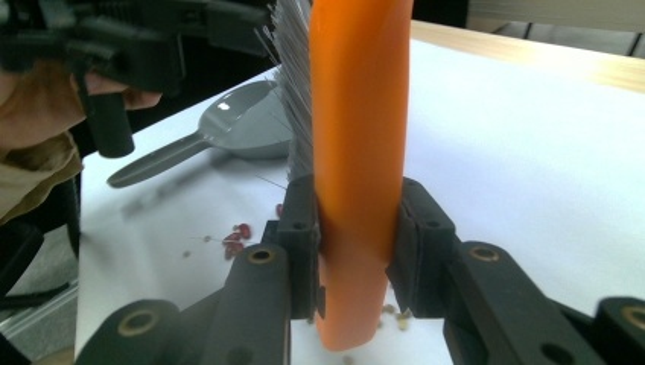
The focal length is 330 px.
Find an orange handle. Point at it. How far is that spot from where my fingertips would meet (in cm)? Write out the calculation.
Where the fingertips would meet: pixel (347, 207), depth: about 11.2 cm
Orange handle: pixel (359, 28), depth: about 6.5 cm
Ahead = object depth - fingertip depth = 6.5 - 11.2 = -4.7 cm
Right of the fingertips: about -0.1 cm
Down from the fingertips: about -3.9 cm
Distance = sqrt(ahead^2 + right^2 + down^2) = sqrt((-4.7)^2 + (-0.1)^2 + (-3.9)^2) = 6.1 cm
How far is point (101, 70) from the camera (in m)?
0.140
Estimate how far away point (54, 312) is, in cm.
120.0
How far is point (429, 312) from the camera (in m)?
0.079
